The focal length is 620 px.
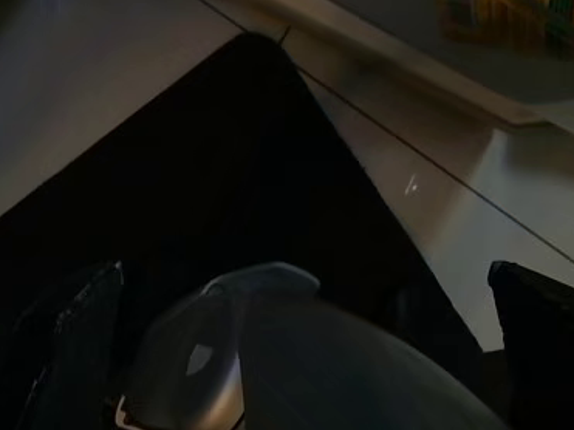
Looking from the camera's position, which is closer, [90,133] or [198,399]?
[198,399]

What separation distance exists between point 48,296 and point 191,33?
1.871 ft

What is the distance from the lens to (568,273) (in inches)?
34.29

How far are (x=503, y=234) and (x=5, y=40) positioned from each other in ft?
2.064

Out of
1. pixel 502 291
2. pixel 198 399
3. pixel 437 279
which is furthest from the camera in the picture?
pixel 437 279

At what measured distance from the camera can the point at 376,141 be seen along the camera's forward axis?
724 mm

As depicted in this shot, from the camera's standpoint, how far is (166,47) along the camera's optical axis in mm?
615

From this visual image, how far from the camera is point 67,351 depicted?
0.264 feet

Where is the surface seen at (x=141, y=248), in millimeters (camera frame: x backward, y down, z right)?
(-620, 34, -147)

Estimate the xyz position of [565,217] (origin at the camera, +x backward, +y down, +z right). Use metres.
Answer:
(-0.863, 0.003, 0.381)

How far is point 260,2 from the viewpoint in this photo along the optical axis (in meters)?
0.629

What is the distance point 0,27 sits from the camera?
55.0cm

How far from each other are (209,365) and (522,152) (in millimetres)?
648

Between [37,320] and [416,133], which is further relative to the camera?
[416,133]

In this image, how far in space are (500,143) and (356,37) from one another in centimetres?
27.0

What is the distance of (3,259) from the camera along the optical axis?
570 mm

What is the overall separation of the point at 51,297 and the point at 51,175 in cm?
53.1

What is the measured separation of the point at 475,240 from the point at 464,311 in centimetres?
9.2

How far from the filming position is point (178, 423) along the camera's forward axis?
0.294m

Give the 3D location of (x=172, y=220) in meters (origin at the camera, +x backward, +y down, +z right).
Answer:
(-0.632, 0.006, -0.118)

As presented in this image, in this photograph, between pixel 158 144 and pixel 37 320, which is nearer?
pixel 37 320

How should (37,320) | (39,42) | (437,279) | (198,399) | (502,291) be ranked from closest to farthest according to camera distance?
(37,320)
(502,291)
(198,399)
(39,42)
(437,279)

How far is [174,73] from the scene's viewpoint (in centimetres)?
62.1
